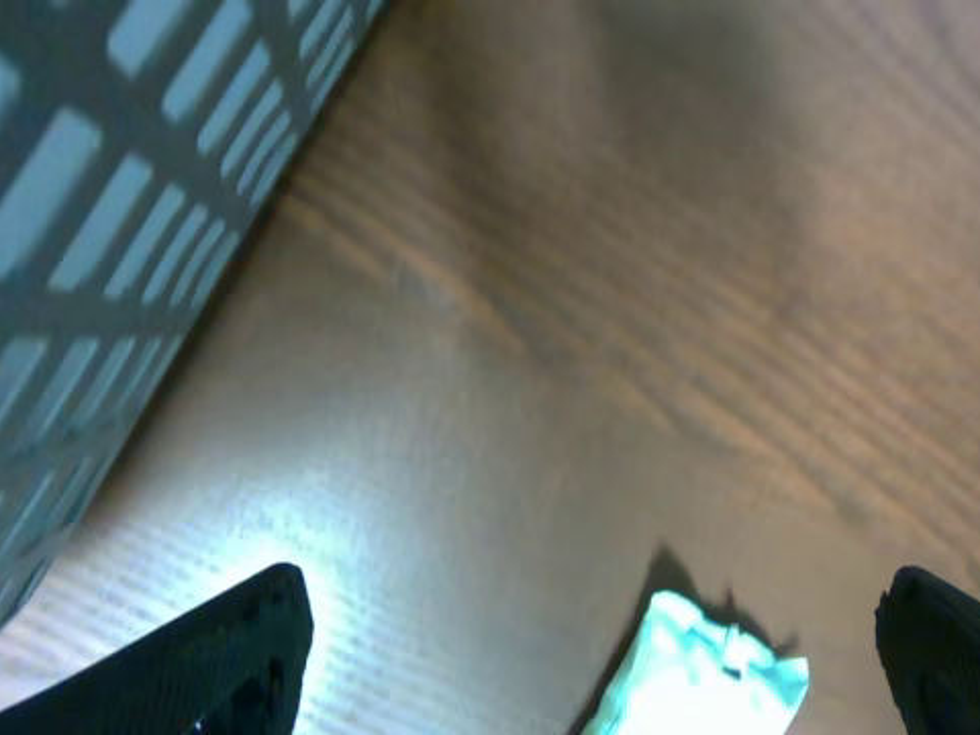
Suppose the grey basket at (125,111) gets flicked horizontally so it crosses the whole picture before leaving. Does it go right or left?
Right.

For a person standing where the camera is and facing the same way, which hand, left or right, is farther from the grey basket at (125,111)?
Right.

